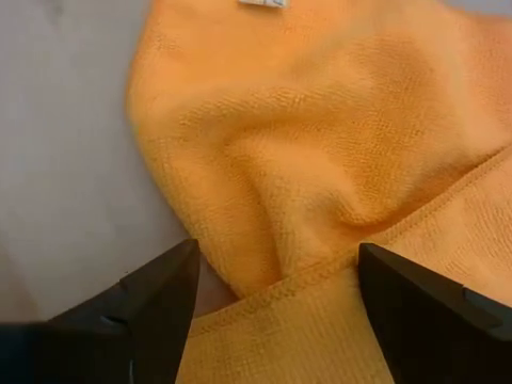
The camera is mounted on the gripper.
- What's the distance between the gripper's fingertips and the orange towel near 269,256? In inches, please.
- 0.6 in
